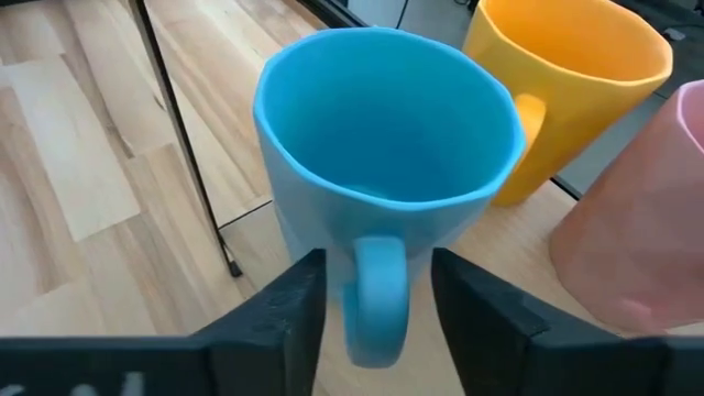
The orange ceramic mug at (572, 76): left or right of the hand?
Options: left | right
right
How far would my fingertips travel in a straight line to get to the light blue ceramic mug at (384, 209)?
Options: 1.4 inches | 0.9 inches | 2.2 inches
0.9 inches
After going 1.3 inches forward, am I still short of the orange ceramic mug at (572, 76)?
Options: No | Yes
Yes
